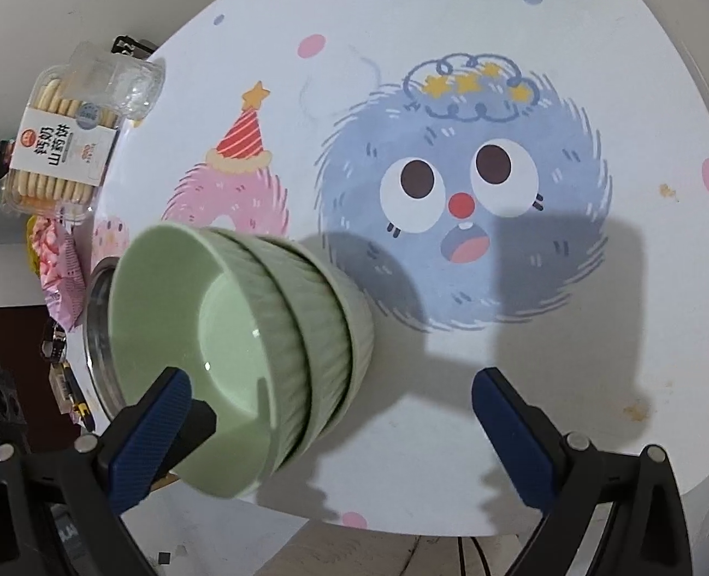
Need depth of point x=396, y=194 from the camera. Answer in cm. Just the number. 18.9
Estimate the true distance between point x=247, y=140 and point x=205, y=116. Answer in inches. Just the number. 2.8
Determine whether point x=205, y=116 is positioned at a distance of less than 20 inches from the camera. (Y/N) Y
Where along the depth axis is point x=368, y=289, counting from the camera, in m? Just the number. 0.200
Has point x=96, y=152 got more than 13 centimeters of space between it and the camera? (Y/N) Y
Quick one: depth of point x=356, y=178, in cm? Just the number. 19.9
